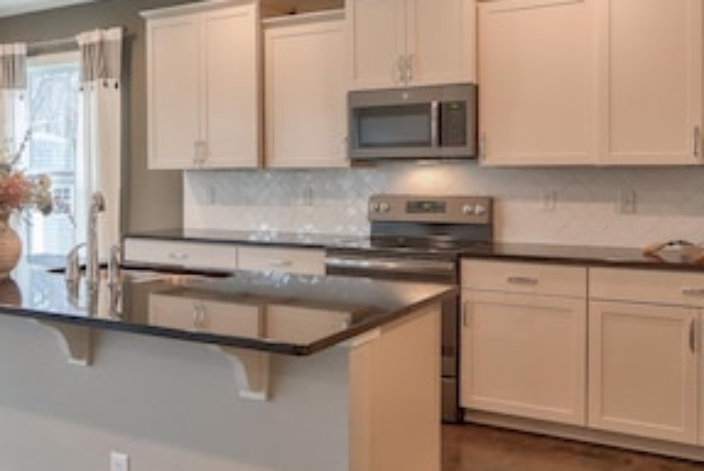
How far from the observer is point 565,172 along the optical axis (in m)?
4.36

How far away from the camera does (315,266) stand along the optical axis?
4.41 meters

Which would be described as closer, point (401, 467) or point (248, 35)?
point (401, 467)

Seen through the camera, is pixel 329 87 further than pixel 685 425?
Yes

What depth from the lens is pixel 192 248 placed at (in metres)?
4.84

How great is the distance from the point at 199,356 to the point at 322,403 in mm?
436

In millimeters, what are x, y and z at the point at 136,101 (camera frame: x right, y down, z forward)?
(-1682, -1040, 5728)

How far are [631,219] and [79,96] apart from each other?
4.23 m

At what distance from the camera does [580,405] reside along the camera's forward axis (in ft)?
12.5

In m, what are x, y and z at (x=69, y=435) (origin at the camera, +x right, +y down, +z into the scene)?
(-1.00, 0.70, 2.64)

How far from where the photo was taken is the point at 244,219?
5410 millimetres

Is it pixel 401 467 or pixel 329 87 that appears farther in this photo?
pixel 329 87

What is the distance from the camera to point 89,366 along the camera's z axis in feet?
8.36

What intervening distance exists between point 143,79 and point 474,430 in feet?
11.5

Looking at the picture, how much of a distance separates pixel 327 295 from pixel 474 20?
226cm

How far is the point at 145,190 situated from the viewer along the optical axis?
582 cm

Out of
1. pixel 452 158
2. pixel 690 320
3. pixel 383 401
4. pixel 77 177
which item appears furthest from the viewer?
pixel 77 177

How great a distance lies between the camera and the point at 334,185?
199 inches

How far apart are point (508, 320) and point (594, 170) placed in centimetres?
102

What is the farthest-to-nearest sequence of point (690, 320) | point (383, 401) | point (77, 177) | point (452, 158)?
point (77, 177) > point (452, 158) > point (690, 320) > point (383, 401)

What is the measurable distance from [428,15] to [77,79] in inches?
129

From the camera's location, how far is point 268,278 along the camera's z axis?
2.93 m

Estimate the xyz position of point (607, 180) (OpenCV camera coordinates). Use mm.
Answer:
(1375, -309, 4267)
